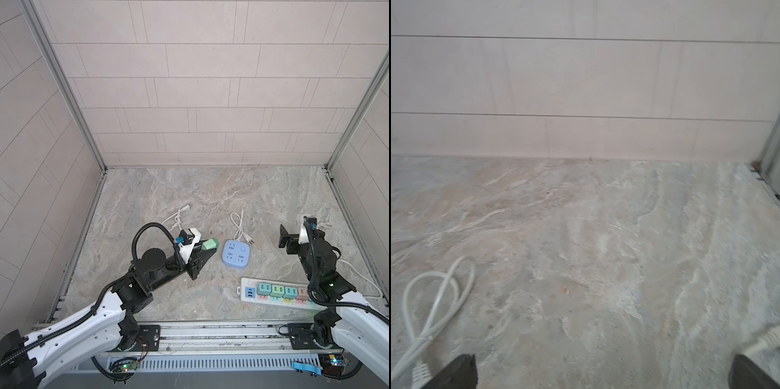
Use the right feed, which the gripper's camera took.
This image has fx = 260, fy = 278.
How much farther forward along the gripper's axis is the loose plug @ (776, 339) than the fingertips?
0.12 m
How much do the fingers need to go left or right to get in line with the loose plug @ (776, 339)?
0.18 m right
